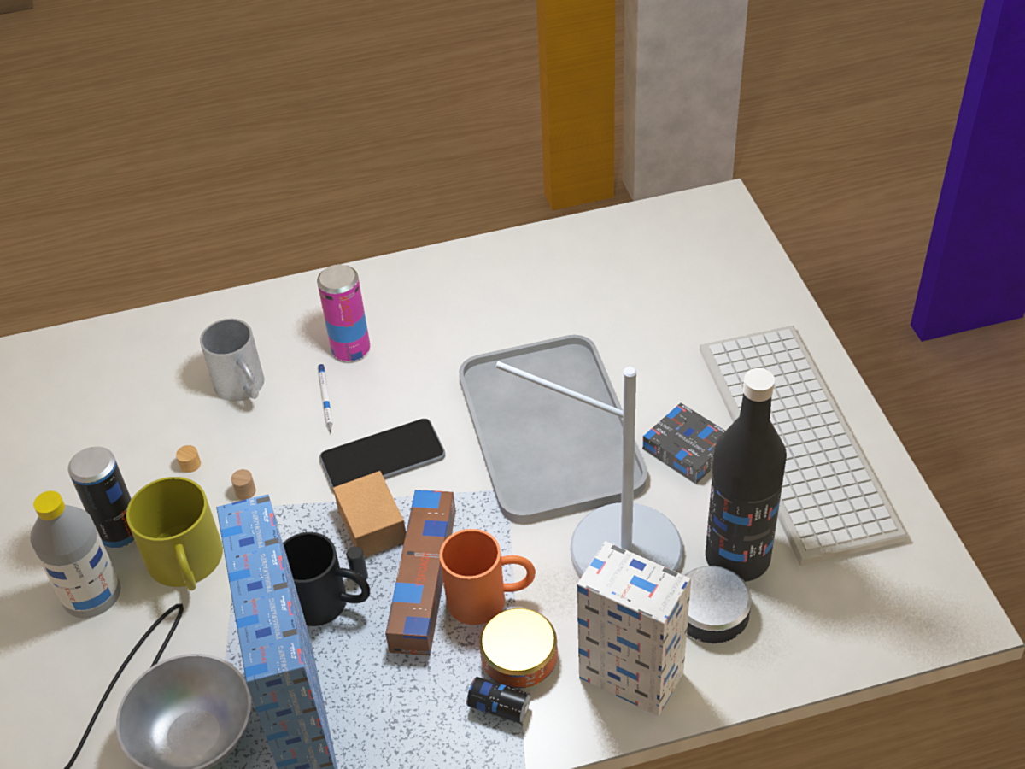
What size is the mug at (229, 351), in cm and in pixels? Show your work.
True size ≈ 10.8 cm
Endpoints: (221, 319), (243, 400)
Size in pixels = √((243 - 221)² + (400 - 319)²) = 84 px
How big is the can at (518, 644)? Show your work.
True size ≈ 8.7 cm
Endpoints: (518, 608), (518, 688)
Size in pixels = 688 - 608 = 80 px
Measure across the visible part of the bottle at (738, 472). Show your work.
True size ≈ 7.4 cm
Endpoints: (712, 468), (782, 479)
Size in pixels = √((782 - 712)² + (479 - 468)²) = 71 px
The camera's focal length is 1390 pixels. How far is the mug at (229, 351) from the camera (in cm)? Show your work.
Depth = focal length × true size / size in pixels = 1390 × 10.8 / 84 = 178.7 cm
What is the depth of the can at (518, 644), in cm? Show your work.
Depth = focal length × true size / size in pixels = 1390 × 8.7 / 80 = 151.2 cm
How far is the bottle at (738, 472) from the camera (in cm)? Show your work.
Depth = focal length × true size / size in pixels = 1390 × 7.4 / 71 = 144.9 cm
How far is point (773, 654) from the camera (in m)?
1.526
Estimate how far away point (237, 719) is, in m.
1.484
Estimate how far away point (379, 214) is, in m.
3.057
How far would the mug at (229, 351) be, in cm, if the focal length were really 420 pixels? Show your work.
Depth = focal length × true size / size in pixels = 420 × 10.8 / 84 = 54.0 cm
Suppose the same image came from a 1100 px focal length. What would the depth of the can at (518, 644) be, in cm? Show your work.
Depth = focal length × true size / size in pixels = 1100 × 8.7 / 80 = 119.6 cm
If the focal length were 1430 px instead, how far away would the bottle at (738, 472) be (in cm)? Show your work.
Depth = focal length × true size / size in pixels = 1430 × 7.4 / 71 = 149.0 cm
